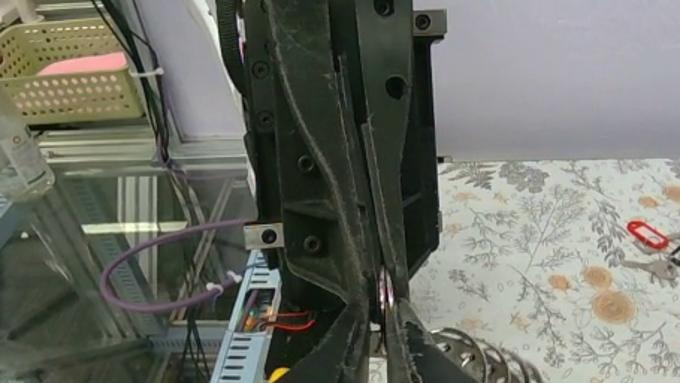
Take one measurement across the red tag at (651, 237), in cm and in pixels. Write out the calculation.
Actual span ≈ 4.4 cm
Edges: (630, 223), (666, 247)
Span in the image = √((666 − 630)² + (247 − 223)²) = 43 px
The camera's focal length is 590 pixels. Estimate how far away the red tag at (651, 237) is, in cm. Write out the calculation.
Distance from the camera = focal length × actual span / span in the image = 590 × 4.4 / 43 = 60.4 cm
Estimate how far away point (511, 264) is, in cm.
60.1
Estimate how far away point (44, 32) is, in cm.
103.2
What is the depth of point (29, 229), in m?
0.71
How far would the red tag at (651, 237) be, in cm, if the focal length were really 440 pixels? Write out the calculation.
Distance from the camera = focal length × actual span / span in the image = 440 × 4.4 / 43 = 45.0 cm
